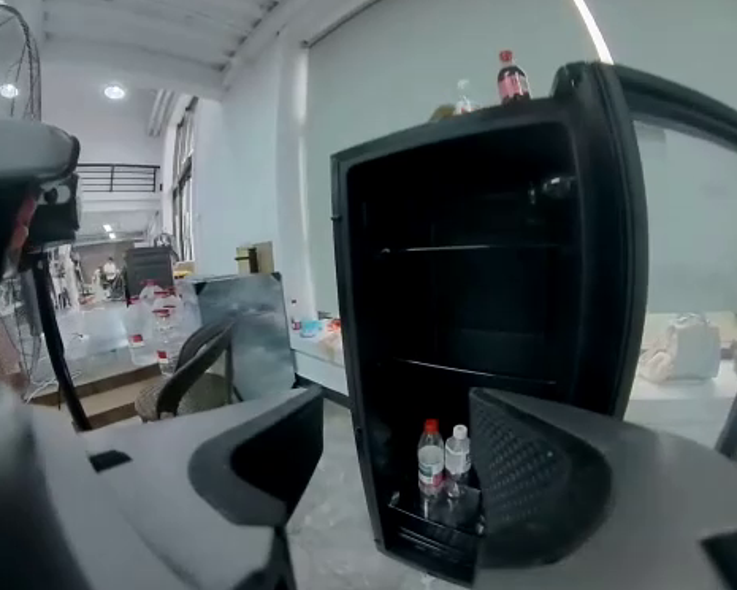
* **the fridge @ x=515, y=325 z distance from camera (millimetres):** 519
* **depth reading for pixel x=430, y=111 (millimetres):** 961
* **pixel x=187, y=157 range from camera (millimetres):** 4229
